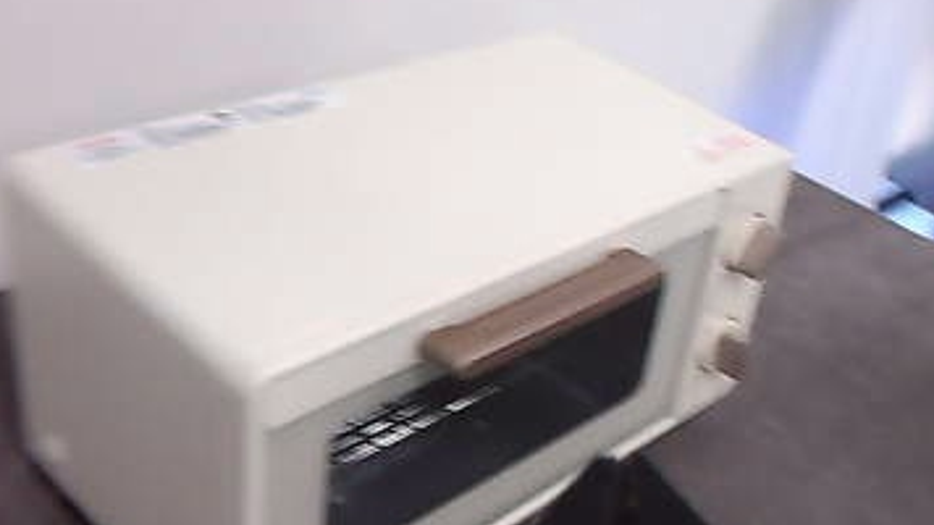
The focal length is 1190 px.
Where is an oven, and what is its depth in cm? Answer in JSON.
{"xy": [392, 318], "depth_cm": 49.1}
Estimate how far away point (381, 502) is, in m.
0.551
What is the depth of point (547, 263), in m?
0.549
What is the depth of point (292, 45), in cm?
88.5
